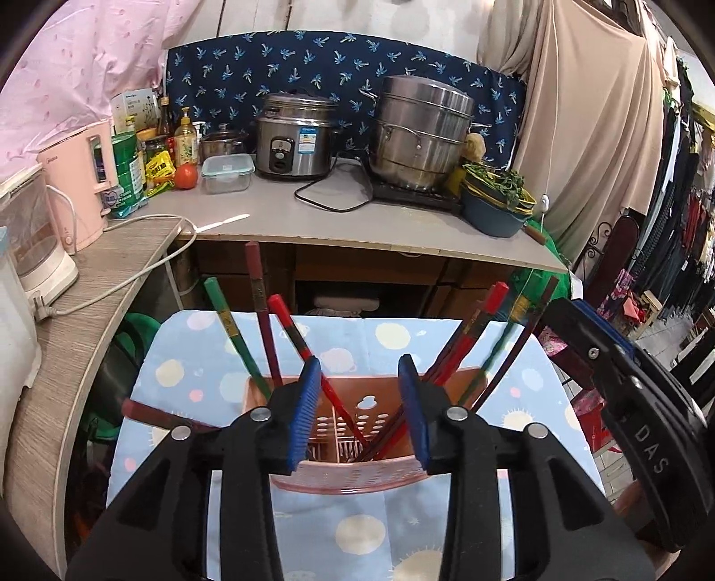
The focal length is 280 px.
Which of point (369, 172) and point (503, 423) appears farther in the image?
point (369, 172)

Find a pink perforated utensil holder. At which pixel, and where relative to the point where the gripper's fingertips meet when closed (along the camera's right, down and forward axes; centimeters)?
(352, 481), offset (-0.4, 12.3, 5.7)

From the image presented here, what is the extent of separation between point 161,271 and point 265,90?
0.746 meters

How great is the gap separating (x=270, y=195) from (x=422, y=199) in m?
0.421

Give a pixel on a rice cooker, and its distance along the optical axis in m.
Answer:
(294,138), 0.658 m

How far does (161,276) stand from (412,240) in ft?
1.904

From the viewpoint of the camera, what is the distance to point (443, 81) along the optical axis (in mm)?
792

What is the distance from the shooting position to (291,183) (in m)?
0.743

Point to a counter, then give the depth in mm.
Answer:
[357, 214], 648 mm

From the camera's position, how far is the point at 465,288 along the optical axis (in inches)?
33.37

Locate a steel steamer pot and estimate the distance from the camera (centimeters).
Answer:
(420, 133), 61.4 centimeters

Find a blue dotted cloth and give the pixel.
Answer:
(357, 532)

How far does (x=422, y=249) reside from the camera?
59.0cm

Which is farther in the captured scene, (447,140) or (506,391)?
(447,140)

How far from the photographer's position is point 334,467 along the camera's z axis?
0.140 meters

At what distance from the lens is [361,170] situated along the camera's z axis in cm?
95.4

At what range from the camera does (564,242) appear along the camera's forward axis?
1097 mm

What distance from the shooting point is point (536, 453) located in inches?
1.99

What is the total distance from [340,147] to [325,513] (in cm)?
111.3

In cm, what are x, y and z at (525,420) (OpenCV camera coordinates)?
(24.5, 19.2, 31.5)

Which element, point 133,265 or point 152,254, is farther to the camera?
point 152,254

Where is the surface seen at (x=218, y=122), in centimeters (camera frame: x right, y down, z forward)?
(-55.1, -66.0, 83.5)
